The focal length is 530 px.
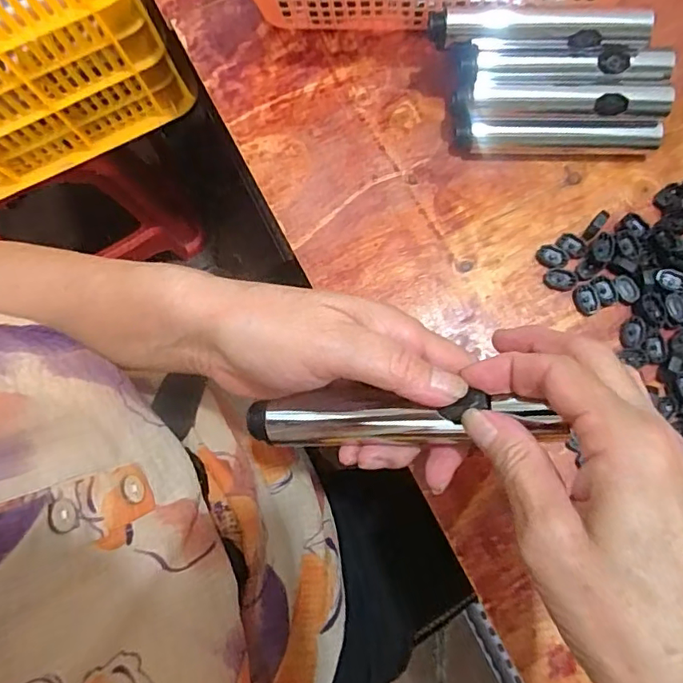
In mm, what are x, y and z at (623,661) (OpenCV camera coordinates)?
(83, 93, 156)

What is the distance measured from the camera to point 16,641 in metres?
0.193

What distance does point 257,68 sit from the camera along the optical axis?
0.428 meters

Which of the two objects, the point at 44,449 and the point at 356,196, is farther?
the point at 356,196

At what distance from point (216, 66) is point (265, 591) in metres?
0.391

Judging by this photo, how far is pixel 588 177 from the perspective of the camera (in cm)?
38.7

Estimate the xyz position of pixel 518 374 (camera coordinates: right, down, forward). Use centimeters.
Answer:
(7.3, 1.3, 21.3)

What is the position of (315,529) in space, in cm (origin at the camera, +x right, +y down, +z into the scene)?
(-1.8, 13.5, 39.5)

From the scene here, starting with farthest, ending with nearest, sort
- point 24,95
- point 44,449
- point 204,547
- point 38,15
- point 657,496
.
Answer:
point 24,95, point 38,15, point 204,547, point 44,449, point 657,496

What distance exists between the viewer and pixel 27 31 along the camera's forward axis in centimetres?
50.8

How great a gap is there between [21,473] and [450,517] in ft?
0.805

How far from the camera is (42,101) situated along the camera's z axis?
588mm

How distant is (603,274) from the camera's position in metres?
0.367

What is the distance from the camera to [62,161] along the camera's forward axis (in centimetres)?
68.0

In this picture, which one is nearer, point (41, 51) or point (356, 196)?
point (356, 196)

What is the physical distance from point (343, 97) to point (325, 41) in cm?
5.5

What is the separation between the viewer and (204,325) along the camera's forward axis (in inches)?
9.00

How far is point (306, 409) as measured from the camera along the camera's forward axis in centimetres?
26.1

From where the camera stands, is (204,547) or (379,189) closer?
(204,547)

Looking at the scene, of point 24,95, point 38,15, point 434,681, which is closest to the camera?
point 38,15

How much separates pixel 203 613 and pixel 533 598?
0.207 m

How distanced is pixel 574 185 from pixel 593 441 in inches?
10.88

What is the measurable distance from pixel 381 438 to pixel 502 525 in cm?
15.1
